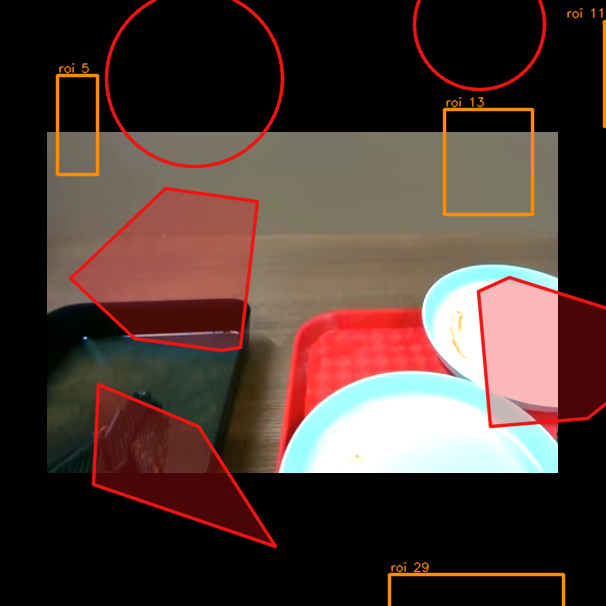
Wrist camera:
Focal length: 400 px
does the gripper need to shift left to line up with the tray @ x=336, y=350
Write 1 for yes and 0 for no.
1
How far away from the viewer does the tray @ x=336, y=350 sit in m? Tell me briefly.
Maybe 0.374 meters.
